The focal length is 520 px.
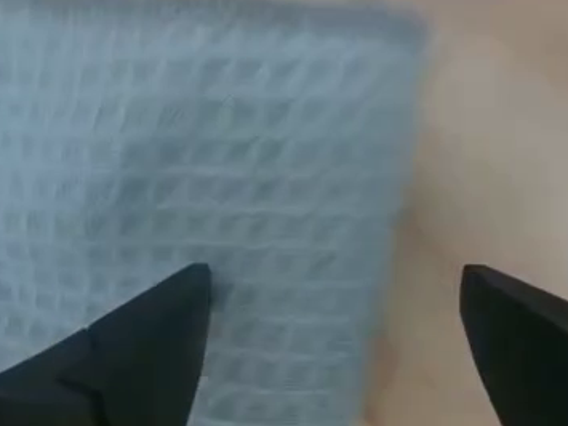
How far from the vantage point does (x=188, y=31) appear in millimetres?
131

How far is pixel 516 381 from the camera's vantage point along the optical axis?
0.086 meters

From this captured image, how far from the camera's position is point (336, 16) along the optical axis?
13.1 cm

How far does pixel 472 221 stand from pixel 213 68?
3.10 inches

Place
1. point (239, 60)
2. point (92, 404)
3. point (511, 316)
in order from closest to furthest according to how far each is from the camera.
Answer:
point (92, 404) < point (511, 316) < point (239, 60)

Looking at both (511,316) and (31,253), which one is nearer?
(511,316)

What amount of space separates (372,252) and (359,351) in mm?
28

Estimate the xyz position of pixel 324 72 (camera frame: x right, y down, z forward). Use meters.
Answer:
(0.010, -0.036, 0.131)

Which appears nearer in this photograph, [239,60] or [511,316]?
[511,316]

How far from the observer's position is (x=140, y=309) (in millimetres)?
82

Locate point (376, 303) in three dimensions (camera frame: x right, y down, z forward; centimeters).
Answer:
(2.5, 2.4, 14.2)

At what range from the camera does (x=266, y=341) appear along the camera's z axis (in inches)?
5.55

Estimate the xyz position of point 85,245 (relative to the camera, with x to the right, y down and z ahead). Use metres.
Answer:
(-0.053, 0.009, 0.140)

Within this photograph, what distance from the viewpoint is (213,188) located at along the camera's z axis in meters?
0.136

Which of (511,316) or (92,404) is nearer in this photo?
(92,404)

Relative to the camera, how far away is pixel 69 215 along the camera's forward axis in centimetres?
13.9

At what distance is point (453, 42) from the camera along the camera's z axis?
132 mm

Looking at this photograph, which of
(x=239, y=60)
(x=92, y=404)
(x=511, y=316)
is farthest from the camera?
(x=239, y=60)

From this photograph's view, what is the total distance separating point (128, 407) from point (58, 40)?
0.103 meters

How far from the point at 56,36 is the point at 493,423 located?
15.7cm

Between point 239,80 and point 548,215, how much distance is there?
0.088 metres

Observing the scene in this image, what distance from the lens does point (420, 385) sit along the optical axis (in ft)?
0.474

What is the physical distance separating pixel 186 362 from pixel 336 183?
0.064m
